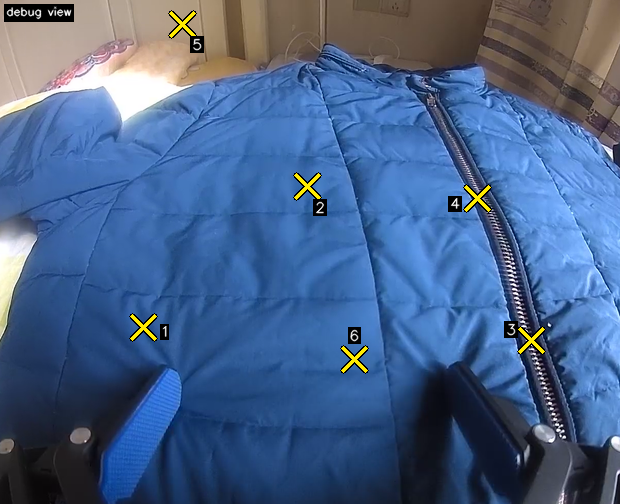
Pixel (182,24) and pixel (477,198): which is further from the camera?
Pixel (182,24).

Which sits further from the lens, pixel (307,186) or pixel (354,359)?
Pixel (307,186).

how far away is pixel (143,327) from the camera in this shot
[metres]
0.110 m.

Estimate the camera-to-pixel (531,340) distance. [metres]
0.105 m.

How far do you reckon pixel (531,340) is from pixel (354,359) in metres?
0.078 m.

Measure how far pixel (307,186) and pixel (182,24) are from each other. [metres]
0.959 m.

